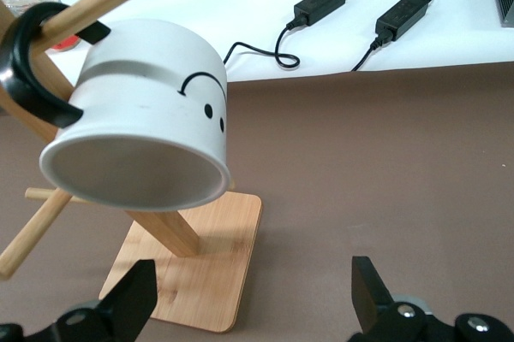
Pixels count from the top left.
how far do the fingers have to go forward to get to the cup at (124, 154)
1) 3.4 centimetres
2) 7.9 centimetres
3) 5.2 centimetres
1)
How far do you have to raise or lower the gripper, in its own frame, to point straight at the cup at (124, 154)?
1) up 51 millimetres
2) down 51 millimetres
1)
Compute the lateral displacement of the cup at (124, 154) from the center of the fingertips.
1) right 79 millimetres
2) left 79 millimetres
2)
